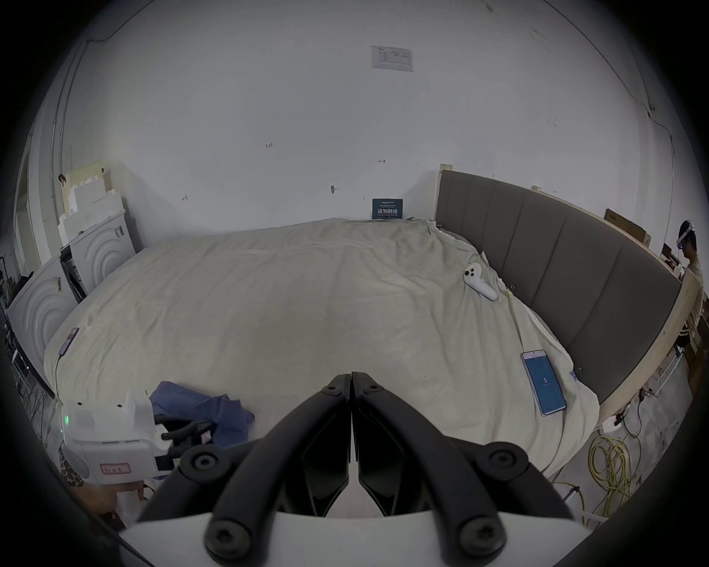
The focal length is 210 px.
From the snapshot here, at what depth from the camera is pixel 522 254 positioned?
45.7 cm

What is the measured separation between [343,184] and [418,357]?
99.6cm

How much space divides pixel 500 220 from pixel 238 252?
38.92 inches

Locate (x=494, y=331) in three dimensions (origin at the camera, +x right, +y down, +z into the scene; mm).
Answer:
(316, 108, 401)

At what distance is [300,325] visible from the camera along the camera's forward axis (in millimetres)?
452

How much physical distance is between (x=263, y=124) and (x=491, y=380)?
1.38 meters

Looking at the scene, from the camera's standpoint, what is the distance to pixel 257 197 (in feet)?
3.47

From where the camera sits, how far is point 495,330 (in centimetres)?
40.4

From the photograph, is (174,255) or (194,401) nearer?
(194,401)

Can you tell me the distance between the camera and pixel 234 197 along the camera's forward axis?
1.04 m

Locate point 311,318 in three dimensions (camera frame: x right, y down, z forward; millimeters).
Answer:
(-101, 78, 471)

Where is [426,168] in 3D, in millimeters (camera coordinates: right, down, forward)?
(405, -656, 1032)

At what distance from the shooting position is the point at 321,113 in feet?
2.77

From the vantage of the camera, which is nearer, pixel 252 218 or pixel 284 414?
pixel 284 414

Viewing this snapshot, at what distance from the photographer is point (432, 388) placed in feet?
1.04

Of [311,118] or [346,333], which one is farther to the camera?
[311,118]

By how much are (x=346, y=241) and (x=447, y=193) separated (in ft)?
1.84

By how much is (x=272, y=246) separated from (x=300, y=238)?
5.21 inches

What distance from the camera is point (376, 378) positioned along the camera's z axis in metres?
0.34

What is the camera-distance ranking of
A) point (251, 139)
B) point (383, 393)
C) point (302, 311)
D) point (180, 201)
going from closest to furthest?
point (383, 393) → point (302, 311) → point (251, 139) → point (180, 201)

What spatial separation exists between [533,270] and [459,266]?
0.24 m

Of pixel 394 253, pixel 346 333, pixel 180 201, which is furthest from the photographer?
pixel 180 201

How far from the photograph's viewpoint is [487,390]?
0.962ft
